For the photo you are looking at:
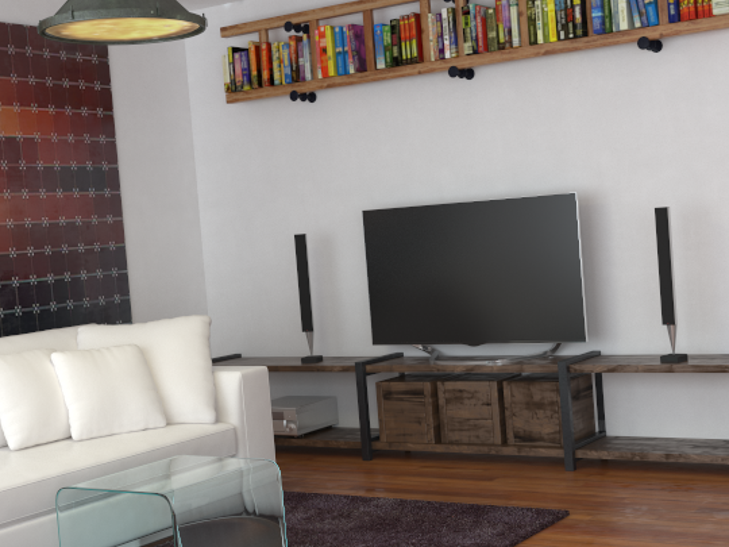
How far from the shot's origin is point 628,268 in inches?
220

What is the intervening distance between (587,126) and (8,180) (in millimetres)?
2848

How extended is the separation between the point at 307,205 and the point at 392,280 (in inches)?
32.0

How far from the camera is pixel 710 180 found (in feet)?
17.4

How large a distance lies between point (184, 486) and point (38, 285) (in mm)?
2416

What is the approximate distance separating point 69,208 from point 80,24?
7.39 feet

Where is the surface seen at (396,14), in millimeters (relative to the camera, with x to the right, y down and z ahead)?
(167, -1346, 6237)

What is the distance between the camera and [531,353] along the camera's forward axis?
19.4ft

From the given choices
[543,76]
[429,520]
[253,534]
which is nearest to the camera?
[253,534]

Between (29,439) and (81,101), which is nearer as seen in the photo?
(29,439)

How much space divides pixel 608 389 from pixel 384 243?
1.37 m

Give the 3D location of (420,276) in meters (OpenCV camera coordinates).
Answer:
(0.28, 0.01, 6.04)

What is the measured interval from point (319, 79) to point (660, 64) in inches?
73.4

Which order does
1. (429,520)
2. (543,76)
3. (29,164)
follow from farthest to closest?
(29,164), (543,76), (429,520)

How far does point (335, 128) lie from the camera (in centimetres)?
652

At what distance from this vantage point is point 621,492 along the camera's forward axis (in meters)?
4.92

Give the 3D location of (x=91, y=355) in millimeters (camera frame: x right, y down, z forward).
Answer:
(-1125, 341, 5068)

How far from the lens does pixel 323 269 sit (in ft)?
21.8

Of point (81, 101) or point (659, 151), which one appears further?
point (81, 101)

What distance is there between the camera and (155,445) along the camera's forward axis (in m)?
4.84

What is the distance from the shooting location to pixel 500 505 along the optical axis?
4.81m

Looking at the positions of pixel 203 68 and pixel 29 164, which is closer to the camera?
pixel 29 164

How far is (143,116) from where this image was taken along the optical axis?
22.4 feet
